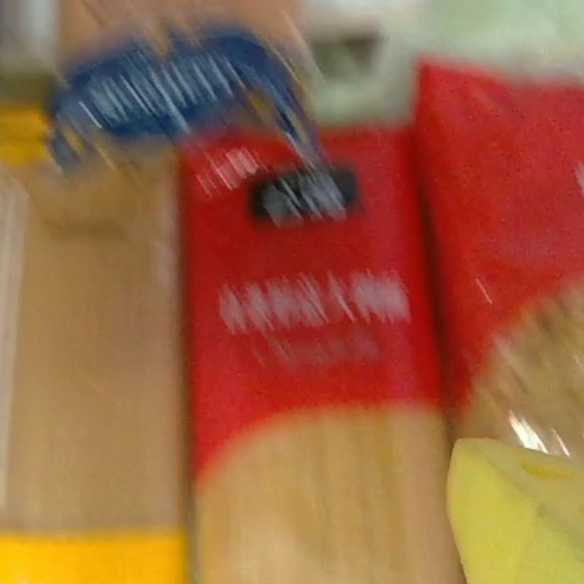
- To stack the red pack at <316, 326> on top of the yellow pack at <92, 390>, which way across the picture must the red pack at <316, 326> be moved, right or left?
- left
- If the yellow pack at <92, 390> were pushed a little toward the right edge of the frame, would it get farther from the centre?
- no
